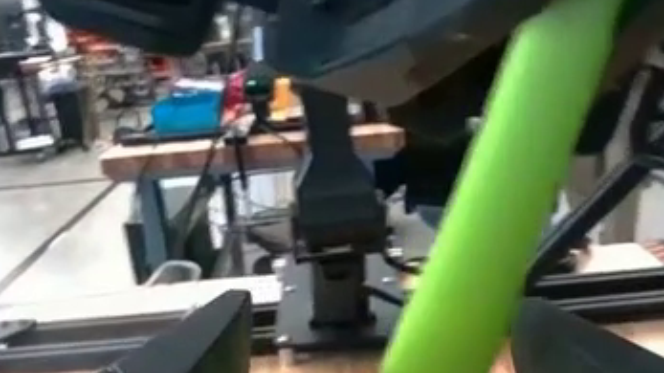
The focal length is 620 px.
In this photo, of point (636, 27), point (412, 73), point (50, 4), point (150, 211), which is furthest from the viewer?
point (150, 211)

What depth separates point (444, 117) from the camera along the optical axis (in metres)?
0.148

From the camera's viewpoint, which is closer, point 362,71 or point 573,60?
point 573,60

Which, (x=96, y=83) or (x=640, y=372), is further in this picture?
(x=96, y=83)

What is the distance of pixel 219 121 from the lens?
6.039ft

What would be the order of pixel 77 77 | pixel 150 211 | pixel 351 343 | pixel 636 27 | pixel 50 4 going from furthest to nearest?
pixel 77 77 → pixel 150 211 → pixel 351 343 → pixel 50 4 → pixel 636 27

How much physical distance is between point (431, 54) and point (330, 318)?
51.1 cm

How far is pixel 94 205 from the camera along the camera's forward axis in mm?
4180

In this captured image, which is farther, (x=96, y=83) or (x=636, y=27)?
(x=96, y=83)

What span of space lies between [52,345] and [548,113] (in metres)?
0.628

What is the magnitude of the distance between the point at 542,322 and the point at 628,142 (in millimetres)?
85

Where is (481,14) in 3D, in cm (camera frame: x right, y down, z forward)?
(2.0, -2.2, 8.3)

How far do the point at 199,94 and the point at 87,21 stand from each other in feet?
6.143

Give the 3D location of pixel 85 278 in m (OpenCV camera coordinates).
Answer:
(-1.229, 0.459, 3.049)

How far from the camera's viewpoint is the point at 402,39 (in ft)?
0.324

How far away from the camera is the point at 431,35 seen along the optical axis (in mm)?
93

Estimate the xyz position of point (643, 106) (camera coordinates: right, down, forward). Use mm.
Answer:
(79, -20, 158)

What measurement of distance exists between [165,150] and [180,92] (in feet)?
1.178

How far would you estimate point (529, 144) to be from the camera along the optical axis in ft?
0.252

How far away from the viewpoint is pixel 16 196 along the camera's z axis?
4.669m

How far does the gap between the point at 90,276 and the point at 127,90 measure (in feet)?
8.179

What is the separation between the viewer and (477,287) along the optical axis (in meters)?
0.083

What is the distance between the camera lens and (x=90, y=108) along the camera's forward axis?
5.141 meters
